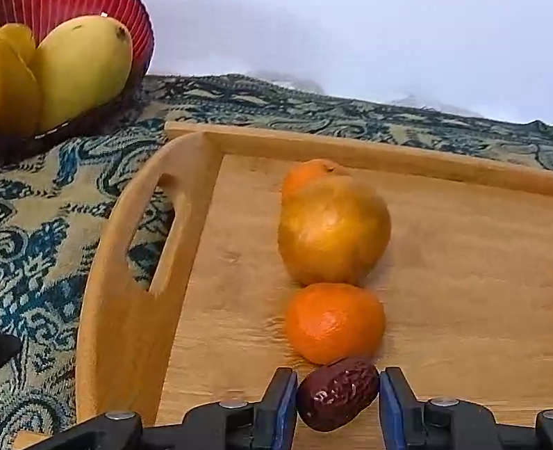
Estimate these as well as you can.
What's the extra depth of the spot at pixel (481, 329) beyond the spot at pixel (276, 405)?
12.0 cm
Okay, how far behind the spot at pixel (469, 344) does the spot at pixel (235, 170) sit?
11.1 cm
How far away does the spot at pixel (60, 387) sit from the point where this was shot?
18.9 cm
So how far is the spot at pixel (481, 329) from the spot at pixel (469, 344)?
1.4 cm
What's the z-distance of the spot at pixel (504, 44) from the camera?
55.7 cm
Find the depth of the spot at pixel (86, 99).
36.1 cm
